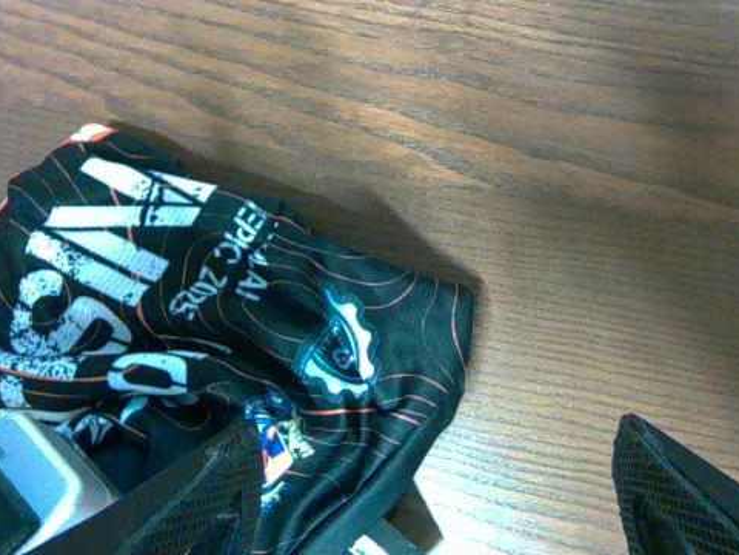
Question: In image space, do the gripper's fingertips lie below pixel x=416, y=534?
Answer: No.

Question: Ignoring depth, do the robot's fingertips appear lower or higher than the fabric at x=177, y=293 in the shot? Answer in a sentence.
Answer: The robot's fingertips are lower in the shot.

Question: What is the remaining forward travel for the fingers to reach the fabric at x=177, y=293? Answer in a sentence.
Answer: To be level with the fabric at x=177, y=293, the gripper must still advance 12.1 cm.

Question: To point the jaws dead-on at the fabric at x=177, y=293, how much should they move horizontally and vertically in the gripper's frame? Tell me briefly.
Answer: Move 11.3 cm left and 2.6 cm down.

